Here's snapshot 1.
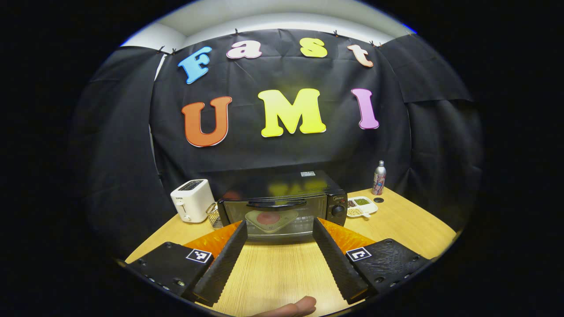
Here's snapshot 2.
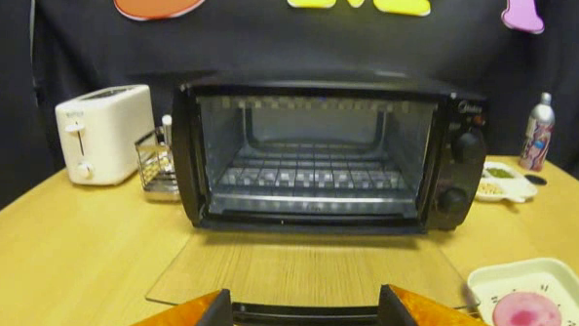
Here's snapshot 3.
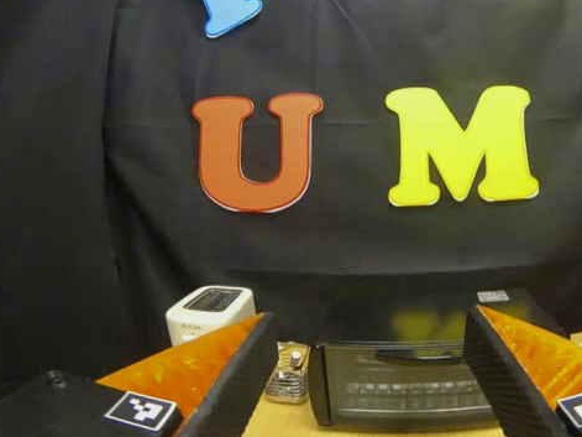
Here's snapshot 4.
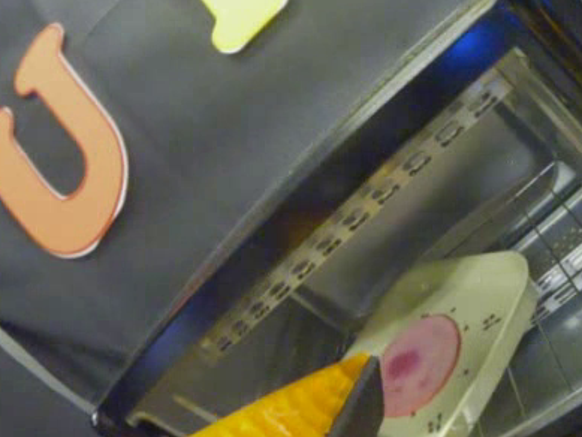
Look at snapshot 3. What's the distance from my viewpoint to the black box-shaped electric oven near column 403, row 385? 18.0 inches
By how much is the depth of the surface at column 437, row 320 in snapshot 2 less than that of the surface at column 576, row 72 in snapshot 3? 21.8 inches
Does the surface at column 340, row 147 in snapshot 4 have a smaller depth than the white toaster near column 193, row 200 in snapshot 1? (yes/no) yes
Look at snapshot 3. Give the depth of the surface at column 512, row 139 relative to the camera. 28.9 inches
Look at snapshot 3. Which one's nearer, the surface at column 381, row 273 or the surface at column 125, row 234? the surface at column 381, row 273
